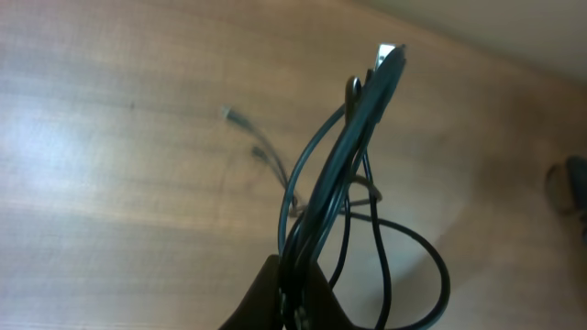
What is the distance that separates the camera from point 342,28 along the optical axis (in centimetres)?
46.9

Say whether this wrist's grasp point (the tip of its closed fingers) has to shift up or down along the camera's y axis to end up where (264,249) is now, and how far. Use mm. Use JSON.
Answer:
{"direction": "down", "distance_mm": 81}

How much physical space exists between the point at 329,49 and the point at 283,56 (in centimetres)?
7.7

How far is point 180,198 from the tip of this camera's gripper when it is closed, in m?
0.320

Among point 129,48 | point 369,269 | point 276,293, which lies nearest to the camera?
point 276,293

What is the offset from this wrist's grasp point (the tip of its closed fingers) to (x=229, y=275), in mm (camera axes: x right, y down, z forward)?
(-84, 111, 297)

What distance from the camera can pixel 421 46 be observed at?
51.4 cm

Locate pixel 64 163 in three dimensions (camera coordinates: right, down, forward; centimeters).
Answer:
(-26.9, -0.3, 34.5)

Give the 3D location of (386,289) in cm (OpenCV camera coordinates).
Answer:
(14.3, 19.1, 45.8)

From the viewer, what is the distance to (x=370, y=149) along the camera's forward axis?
468mm

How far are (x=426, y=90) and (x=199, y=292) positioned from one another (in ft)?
1.558

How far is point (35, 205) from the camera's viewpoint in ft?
1.096

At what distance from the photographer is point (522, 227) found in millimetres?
554

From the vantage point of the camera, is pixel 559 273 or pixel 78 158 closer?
pixel 78 158

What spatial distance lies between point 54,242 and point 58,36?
244 mm

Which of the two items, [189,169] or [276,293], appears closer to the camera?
[276,293]

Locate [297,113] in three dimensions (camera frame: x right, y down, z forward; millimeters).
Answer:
(5, -77, 437)

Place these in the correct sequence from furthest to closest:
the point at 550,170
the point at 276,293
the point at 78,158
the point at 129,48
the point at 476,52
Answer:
the point at 550,170 > the point at 476,52 > the point at 129,48 > the point at 78,158 > the point at 276,293

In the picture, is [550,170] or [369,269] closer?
[369,269]

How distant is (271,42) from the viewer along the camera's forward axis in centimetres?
43.3

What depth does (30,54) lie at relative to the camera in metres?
0.344

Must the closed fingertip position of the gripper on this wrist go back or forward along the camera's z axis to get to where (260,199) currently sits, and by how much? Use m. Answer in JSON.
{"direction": "forward", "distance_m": 0.316}

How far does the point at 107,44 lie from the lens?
368 mm

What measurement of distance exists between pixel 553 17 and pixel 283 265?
25.18 inches

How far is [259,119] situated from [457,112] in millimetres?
358

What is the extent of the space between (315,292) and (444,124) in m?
0.527

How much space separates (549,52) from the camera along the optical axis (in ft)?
1.868
